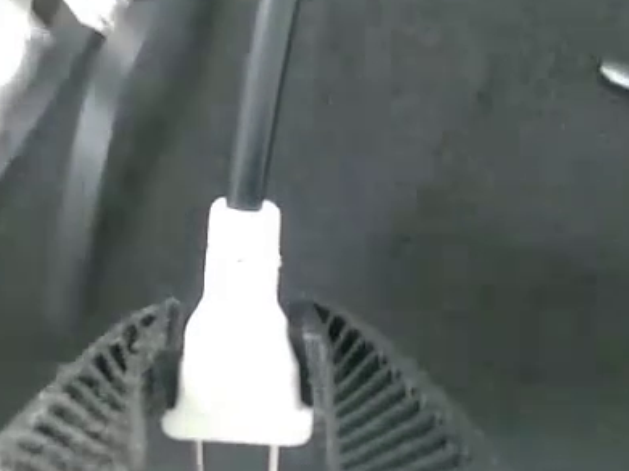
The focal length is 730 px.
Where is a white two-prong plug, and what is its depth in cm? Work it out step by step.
Pixel: (240, 394)
Edges: (236, 443), (252, 211)
Apparent size = √((252 - 236)² + (443 - 211)²) = 233 px
True size ≈ 3.8 cm
Distance = focal length · true size / apparent size = 730 · 3.8 / 233 = 11.9 cm
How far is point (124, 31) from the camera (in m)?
0.179
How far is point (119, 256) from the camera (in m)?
0.175
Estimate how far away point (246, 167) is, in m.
0.124
